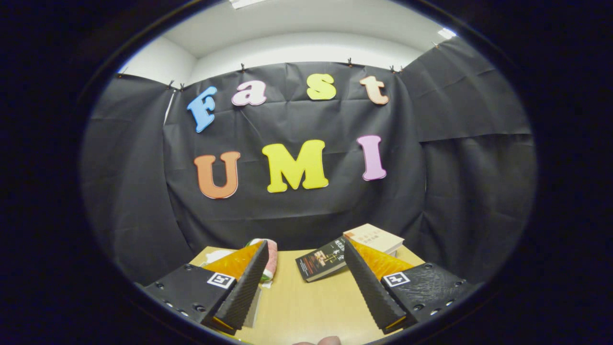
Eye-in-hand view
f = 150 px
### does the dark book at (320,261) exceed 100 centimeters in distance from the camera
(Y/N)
N

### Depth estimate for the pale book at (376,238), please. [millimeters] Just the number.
579

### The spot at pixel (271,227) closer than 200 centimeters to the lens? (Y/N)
Y

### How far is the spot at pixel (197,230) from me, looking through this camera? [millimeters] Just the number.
786

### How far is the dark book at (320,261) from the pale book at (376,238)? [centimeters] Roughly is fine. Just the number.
27

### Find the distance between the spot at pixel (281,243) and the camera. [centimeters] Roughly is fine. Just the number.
85

